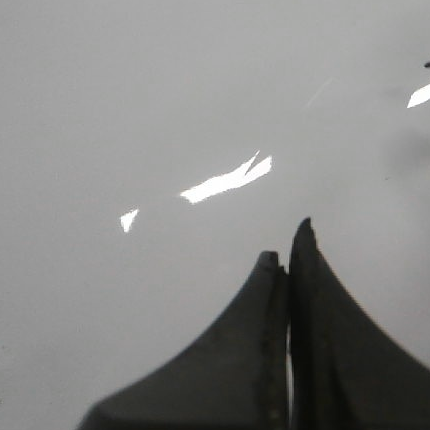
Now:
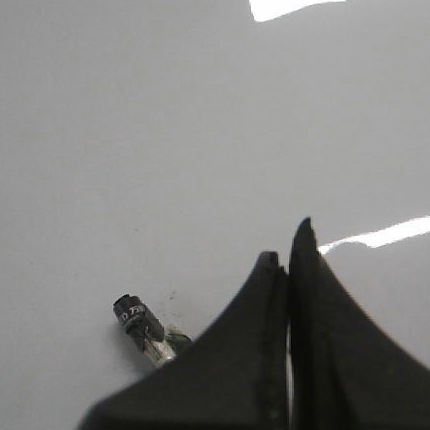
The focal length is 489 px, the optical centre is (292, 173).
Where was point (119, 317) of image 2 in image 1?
out of view
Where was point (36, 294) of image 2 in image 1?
out of view
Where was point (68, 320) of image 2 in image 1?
out of view
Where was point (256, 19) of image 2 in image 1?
out of view
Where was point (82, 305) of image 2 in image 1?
out of view
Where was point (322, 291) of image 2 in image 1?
on the gripper
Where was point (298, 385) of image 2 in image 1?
on the gripper
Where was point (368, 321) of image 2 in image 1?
on the gripper
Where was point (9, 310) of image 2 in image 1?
out of view
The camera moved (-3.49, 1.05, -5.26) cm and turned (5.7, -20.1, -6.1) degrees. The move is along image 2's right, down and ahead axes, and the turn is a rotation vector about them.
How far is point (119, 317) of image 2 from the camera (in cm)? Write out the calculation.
In image 1: out of view, so can't triangulate
Estimated depth ≈ 36.1 cm
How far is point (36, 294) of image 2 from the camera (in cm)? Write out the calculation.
In image 1: out of view, so can't triangulate
Estimated depth ≈ 38.8 cm
